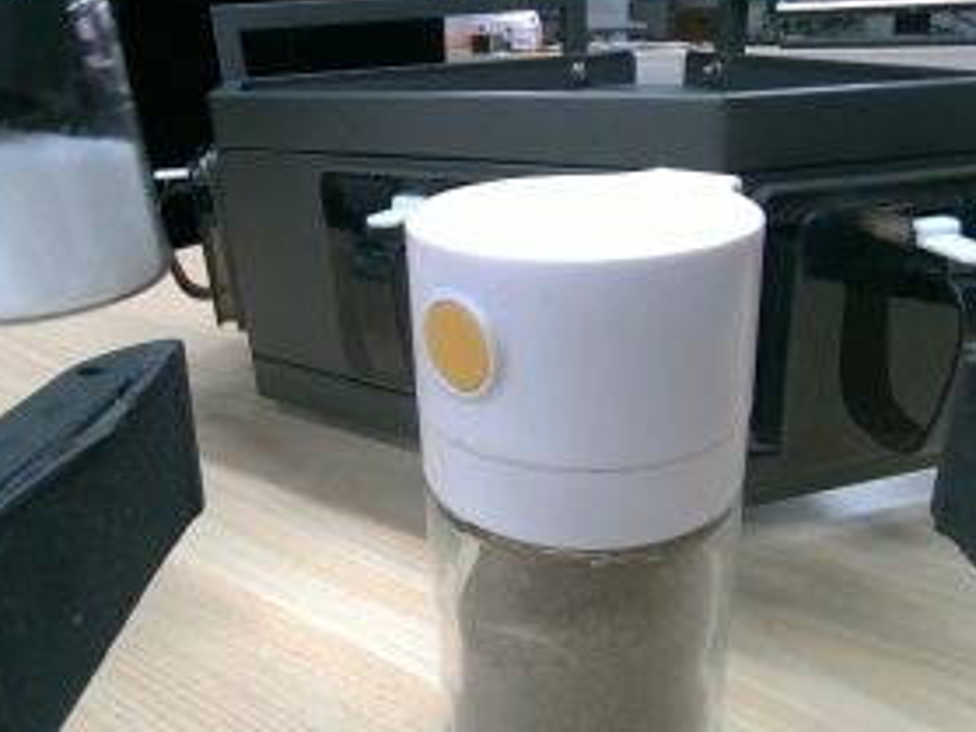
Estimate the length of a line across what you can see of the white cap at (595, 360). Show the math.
Physical size ~ 5.8 cm
Opposite edges: (418, 370), (753, 352)
Apparent size = sqrt((753 - 418)**2 + (370 - 352)**2) = 335 px
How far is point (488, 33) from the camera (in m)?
2.303
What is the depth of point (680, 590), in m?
0.138
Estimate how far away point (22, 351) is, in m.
0.483
